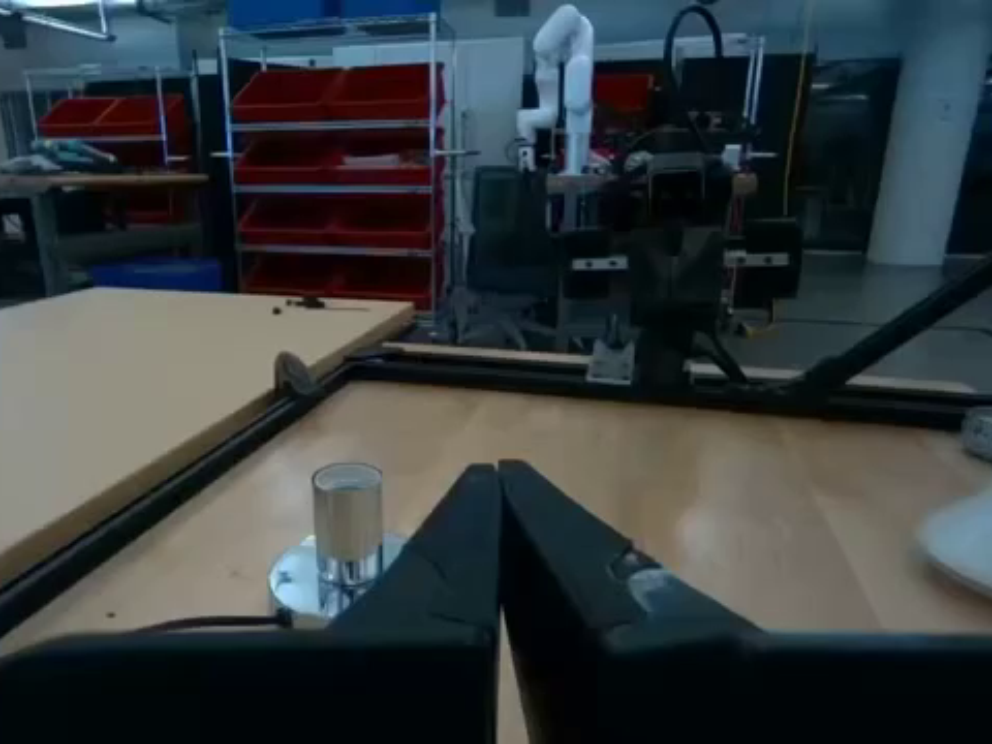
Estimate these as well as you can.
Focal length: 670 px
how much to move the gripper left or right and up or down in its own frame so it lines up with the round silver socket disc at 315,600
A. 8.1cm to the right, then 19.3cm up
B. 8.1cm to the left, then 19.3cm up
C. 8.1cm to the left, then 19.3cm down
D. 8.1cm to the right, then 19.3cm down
C.
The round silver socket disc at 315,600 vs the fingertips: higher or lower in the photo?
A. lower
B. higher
A.
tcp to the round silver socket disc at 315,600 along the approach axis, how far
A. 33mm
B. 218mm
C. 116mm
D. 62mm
B.
